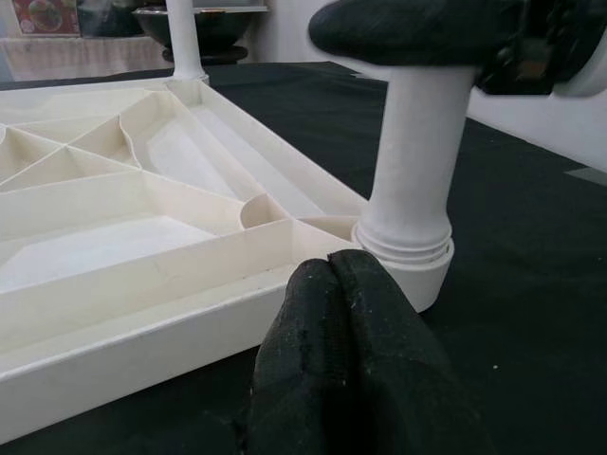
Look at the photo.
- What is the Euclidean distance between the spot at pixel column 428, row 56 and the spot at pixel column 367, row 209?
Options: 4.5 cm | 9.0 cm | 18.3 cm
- 9.0 cm
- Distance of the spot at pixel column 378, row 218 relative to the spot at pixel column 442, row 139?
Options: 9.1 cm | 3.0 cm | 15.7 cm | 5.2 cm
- 5.2 cm
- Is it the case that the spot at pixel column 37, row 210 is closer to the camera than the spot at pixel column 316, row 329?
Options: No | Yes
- No
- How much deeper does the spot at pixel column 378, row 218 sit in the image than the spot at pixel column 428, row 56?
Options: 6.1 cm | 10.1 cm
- 6.1 cm
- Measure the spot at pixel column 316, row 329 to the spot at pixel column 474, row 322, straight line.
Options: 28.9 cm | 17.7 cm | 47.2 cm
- 17.7 cm
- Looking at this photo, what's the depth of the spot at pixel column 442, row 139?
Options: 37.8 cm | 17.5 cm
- 17.5 cm
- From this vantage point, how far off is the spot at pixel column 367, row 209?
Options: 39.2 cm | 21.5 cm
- 21.5 cm
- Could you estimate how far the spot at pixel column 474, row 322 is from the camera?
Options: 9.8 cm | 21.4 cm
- 21.4 cm
